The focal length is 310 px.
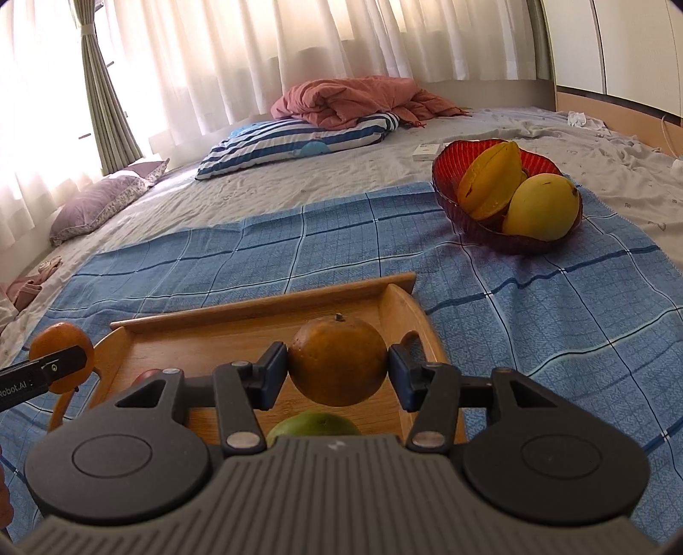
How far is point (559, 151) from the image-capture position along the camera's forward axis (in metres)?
0.62

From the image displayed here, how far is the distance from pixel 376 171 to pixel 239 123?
107.5cm

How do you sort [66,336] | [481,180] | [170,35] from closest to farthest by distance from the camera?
[66,336] < [481,180] < [170,35]

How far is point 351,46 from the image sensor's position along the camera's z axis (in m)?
1.26

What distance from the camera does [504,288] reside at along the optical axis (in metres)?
0.28

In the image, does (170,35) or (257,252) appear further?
(170,35)

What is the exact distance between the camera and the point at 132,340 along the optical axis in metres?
0.34

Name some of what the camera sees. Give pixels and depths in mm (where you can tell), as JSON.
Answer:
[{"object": "yellow mango", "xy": [542, 207], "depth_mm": 299}, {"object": "green apple", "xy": [313, 424], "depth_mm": 156}, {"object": "blue checked cloth", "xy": [533, 315], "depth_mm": 254}, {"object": "starfruit", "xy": [490, 179], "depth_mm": 366}, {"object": "red glass bowl", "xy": [453, 170]}]

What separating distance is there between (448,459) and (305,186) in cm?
69.7

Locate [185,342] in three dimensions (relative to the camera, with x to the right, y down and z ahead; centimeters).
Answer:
(-16.8, 7.7, 31.8)

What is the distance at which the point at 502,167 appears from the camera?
358mm

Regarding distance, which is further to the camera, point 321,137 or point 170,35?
point 170,35

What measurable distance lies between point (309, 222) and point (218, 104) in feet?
4.20

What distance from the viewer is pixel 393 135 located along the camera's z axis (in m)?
1.00

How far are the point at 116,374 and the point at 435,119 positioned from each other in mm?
1335

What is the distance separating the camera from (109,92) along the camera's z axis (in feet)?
3.79

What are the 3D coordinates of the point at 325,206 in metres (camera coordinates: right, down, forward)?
(-0.021, -0.109, 0.528)

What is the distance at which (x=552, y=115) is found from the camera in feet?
3.32
